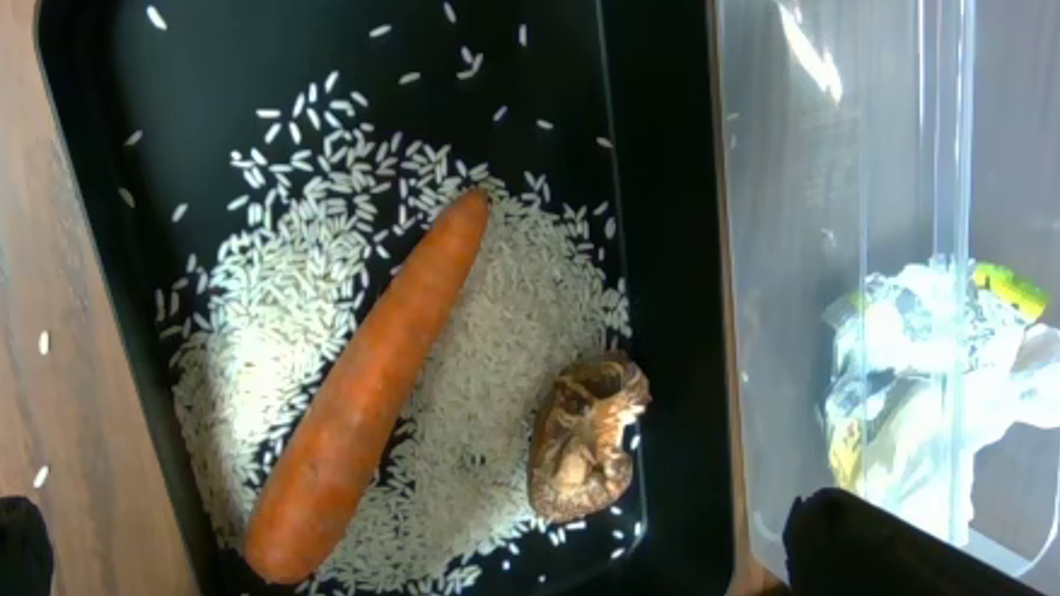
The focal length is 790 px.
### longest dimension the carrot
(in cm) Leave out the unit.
13.0

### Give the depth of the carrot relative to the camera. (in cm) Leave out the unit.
23.0

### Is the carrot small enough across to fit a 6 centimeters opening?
yes

